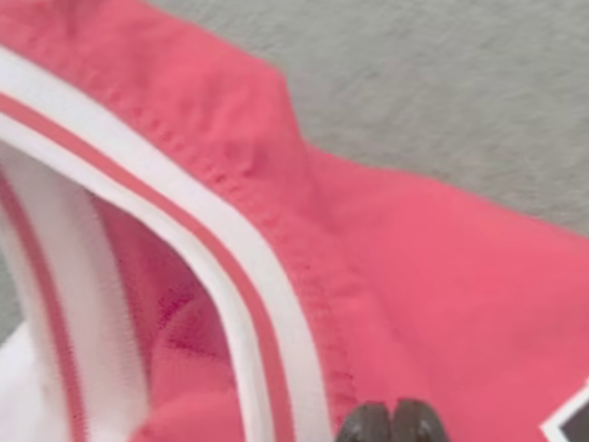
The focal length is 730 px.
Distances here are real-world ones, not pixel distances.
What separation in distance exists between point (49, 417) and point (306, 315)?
0.218 ft

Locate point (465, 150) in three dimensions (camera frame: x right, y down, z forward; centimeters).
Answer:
(4.2, -1.7, 18.0)

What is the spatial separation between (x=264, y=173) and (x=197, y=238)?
2.3 cm

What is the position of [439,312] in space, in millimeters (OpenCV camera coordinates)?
(28, 18, 140)

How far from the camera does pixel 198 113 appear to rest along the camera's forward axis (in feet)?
0.484

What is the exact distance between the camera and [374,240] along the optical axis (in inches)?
6.03

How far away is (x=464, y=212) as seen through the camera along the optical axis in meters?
0.155

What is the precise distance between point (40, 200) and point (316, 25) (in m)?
0.116

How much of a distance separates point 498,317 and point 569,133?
5.6 centimetres

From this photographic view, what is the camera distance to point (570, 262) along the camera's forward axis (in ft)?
0.458

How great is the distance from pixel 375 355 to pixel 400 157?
2.92 inches

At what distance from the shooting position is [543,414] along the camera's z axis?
0.121 metres

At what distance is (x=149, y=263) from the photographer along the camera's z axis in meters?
0.148

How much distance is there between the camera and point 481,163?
175 mm

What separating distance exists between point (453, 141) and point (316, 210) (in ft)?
0.170

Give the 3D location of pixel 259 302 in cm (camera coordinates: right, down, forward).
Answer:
(-0.6, 1.4, 12.3)

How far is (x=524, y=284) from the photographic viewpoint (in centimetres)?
13.9

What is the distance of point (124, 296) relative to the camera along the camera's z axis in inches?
5.90
